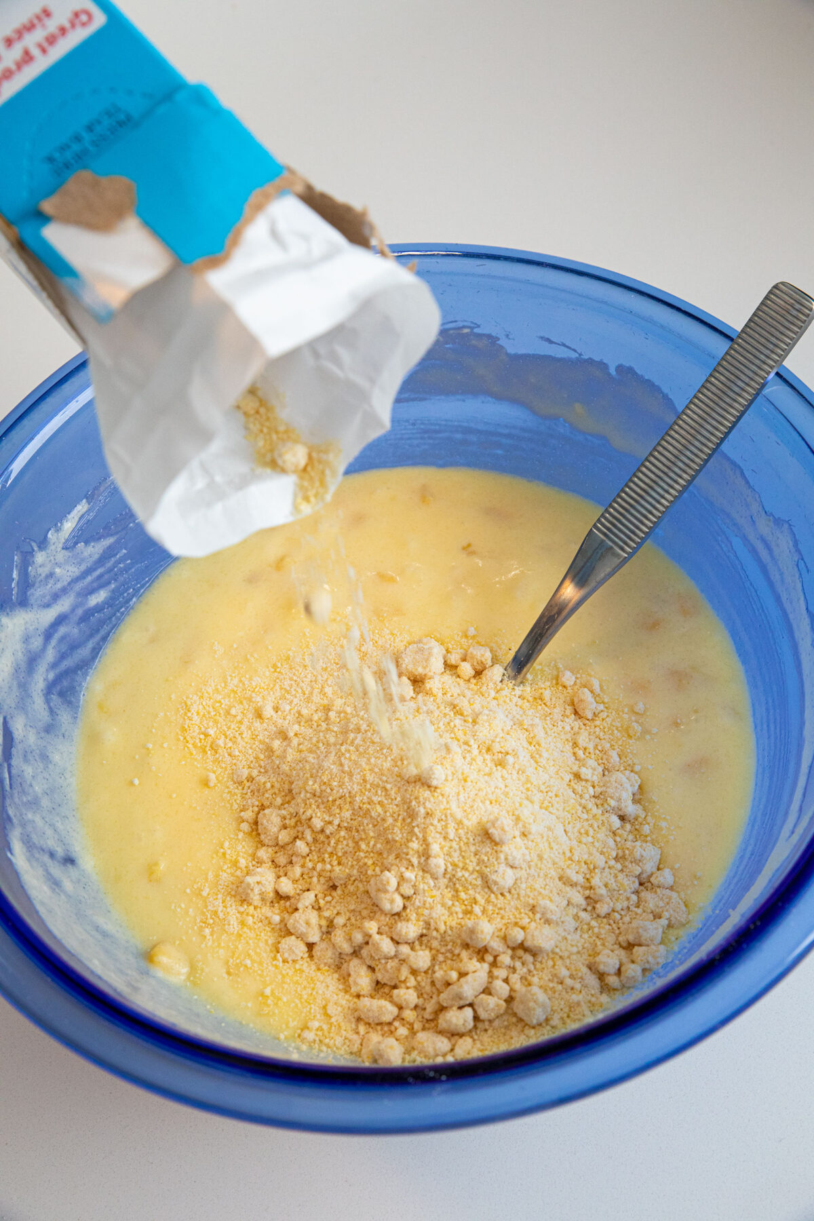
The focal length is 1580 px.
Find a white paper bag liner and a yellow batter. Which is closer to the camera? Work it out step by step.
White paper bag liner: at (238, 341), depth ≈ 32.2 cm
Yellow batter: at (415, 595), depth ≈ 47.5 cm
Depths: 32.2 < 47.5
Closer to the camera: white paper bag liner
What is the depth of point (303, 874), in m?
0.41
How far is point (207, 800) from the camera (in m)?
0.44
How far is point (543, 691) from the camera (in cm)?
44.5
